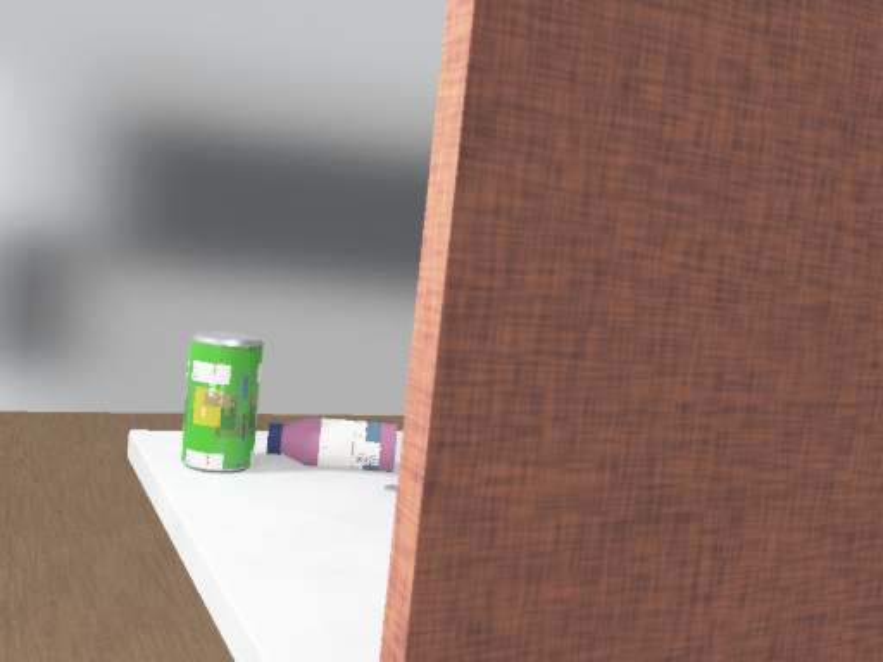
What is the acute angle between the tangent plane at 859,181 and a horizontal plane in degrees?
~90°

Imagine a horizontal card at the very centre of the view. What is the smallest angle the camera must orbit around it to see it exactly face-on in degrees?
~84°

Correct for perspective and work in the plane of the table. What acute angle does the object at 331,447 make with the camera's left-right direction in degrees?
~6°

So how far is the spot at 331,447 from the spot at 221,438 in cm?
~11cm

